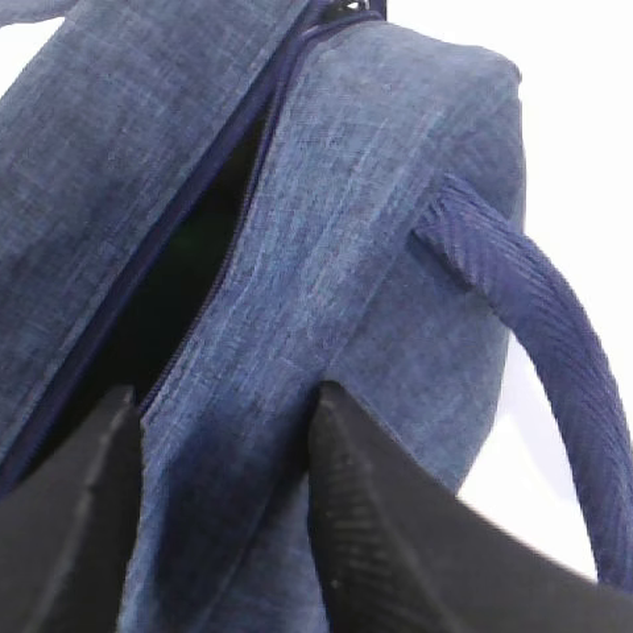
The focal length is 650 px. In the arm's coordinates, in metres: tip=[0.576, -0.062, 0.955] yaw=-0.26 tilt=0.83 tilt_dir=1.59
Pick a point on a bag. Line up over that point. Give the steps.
Bag: at (368, 135)
Where the gripper would land: (219, 428)
Gap right in the image ≈ 0.033 m
Gap up in the image ≈ 0.050 m
Image right, in the arm's axes = (cos(yaw), sin(yaw)) = (cos(-0.26), sin(-0.26)) = (0.966, -0.257)
Image up, in the arm's axes = (-sin(yaw), cos(yaw)) = (0.257, 0.966)
Move = gap right × image right + gap up × image up = 0.033 × (0.966, -0.257) + 0.050 × (0.257, 0.966) = (0.045, 0.040) m
Target = tip + move = (0.576, -0.062) + (0.045, 0.040) = (0.621, -0.022) m
Distance to move = √(0.045² + 0.040²) = 0.060 m
Lined up before the move (within 0.02 m)? 0.060 ≥ 0.02, so no
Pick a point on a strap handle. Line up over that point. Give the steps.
Strap handle: at (496, 260)
Where the gripper would land: (219, 428)
Gap right in the image ≈ 0.052 m
Gap up in the image ≈ 0.026 m
Image right, in the arm's axes = (cos(yaw), sin(yaw)) = (cos(-0.26), sin(-0.26)) = (0.966, -0.257)
Image up, in the arm's axes = (-sin(yaw), cos(yaw)) = (0.257, 0.966)
Move = gap right × image right + gap up × image up = 0.052 × (0.966, -0.257) + 0.026 × (0.257, 0.966) = (0.057, 0.012) m
Target = tip + move = (0.576, -0.062) + (0.057, 0.012) = (0.633, -0.050) m
Distance to move = √(0.057² + 0.012²) = 0.058 m
Lined up before the move (within 0.02 m)? 0.058 ≥ 0.02, so no
